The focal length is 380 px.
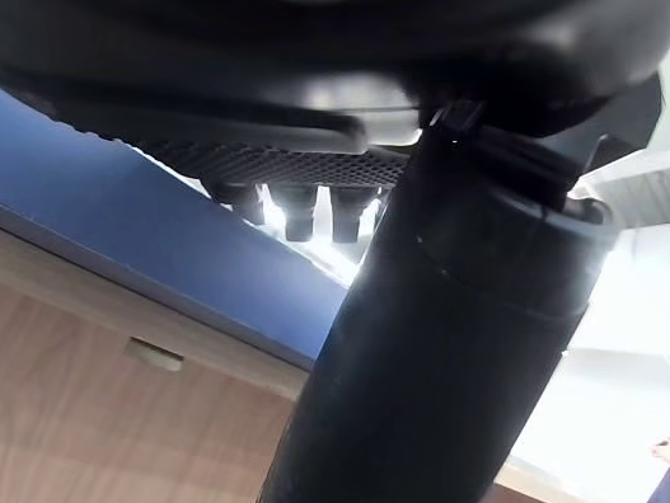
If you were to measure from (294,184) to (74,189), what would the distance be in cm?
6.8

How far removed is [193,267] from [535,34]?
0.352ft

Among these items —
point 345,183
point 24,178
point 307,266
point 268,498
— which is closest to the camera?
point 268,498

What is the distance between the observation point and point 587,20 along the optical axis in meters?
0.041

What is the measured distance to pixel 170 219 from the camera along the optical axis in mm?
128

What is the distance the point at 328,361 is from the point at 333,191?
0.067 meters

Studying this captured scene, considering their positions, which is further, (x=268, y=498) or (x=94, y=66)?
(x=268, y=498)

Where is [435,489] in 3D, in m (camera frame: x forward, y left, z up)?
(0.058, -0.016, -0.039)

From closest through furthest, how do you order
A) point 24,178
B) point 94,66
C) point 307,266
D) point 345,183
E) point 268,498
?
1. point 94,66
2. point 268,498
3. point 345,183
4. point 24,178
5. point 307,266

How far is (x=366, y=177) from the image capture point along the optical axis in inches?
3.52

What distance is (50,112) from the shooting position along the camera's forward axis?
5.6 centimetres

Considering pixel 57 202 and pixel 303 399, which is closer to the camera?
pixel 303 399

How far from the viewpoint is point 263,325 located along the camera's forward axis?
12.8cm

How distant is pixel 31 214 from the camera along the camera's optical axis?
0.111 meters

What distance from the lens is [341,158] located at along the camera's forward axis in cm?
7.9

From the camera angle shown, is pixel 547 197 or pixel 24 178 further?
pixel 24 178

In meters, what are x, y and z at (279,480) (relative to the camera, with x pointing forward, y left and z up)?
(0.071, 0.011, -0.045)

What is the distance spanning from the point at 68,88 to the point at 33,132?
8.3cm

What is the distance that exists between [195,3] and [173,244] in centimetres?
9.3

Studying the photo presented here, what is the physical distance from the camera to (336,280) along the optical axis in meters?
0.146

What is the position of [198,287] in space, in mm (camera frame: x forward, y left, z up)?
(121, 42, -11)

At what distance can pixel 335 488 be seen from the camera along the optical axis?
0.061 m
